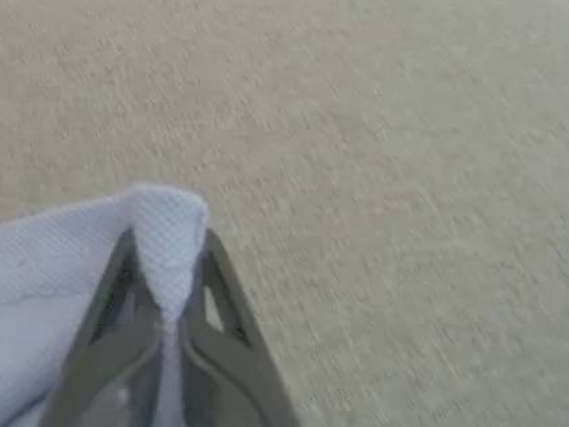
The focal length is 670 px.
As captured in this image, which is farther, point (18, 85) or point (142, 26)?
point (142, 26)

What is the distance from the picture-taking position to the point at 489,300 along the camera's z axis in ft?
0.660

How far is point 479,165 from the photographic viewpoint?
238mm

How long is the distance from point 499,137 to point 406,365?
104 millimetres

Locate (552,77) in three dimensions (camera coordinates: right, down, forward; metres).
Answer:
(0.103, -0.053, 0.282)

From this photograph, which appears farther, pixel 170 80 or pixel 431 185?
pixel 170 80

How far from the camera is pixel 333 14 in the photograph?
297 mm

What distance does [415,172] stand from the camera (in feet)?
0.759

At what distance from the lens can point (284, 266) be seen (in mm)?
196

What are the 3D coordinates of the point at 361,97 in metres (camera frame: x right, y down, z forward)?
(0.028, -0.043, 0.255)

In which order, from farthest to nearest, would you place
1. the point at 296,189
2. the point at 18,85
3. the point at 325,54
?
the point at 325,54 → the point at 18,85 → the point at 296,189

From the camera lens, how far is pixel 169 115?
0.774 ft

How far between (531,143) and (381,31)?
78mm

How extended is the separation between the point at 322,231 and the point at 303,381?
51 mm

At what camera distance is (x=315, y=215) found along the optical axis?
0.695 feet

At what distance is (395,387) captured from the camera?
0.177 meters

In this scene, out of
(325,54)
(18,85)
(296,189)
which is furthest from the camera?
(325,54)

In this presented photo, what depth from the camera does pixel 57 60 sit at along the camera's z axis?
255 millimetres

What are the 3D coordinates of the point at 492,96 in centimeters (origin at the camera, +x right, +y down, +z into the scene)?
(7.6, -4.4, 26.7)

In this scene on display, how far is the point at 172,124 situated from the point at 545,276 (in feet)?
0.406

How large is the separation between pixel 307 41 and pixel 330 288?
0.412 feet

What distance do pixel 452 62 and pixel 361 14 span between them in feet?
0.152
